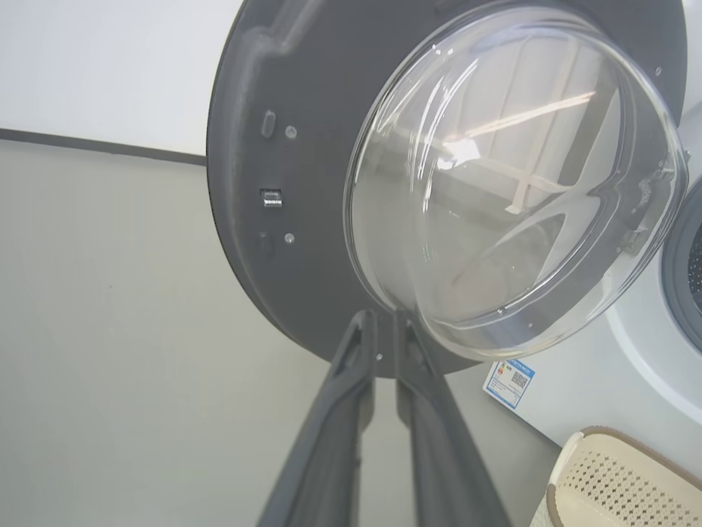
[request] What's the depth to the surface at (x=167, y=499)?
[reply] 18.2 inches
[request] What's the depth to the door at (x=512, y=184)?
[reply] 8.5 inches
[request] What's the depth to the surface at (x=60, y=454)?
[reply] 19.3 inches
[request] What's the depth to the surface at (x=138, y=474)?
[reply] 19.0 inches
[request] What's the depth to the surface at (x=258, y=465)?
[reply] 20.1 inches
[request] What's the depth to the surface at (x=688, y=480)?
[reply] 16.5 inches
[request] Which sits in front relative to the camera, the surface at (x=303, y=151) or the surface at (x=251, y=447)?
[reply] The surface at (x=303, y=151)
